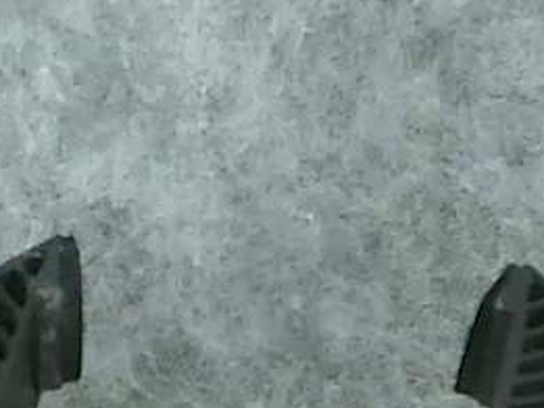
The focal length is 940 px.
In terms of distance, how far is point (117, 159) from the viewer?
0.13 meters

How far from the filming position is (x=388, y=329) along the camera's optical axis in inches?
5.84

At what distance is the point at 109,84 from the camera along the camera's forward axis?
0.13 meters

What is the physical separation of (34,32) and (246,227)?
4.2 centimetres

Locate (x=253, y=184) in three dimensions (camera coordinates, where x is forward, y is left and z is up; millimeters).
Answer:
(139, 3, 3)

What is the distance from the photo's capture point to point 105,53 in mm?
129

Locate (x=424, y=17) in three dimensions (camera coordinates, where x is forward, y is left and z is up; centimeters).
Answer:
(14.7, -2.3, 2.9)

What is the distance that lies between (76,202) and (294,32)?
1.62 inches

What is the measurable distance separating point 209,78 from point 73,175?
0.079 ft

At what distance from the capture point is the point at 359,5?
0.468 ft

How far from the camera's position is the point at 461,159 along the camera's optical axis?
0.15 meters

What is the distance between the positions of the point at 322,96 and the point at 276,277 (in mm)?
28

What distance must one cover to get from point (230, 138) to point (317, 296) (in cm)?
2.7

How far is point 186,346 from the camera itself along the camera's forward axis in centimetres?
13.7

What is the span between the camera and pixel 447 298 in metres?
0.15

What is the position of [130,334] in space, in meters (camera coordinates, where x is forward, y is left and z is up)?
(0.134, 0.020, -0.018)

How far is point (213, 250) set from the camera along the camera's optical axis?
13.7 centimetres

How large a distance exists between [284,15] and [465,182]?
1.54 inches
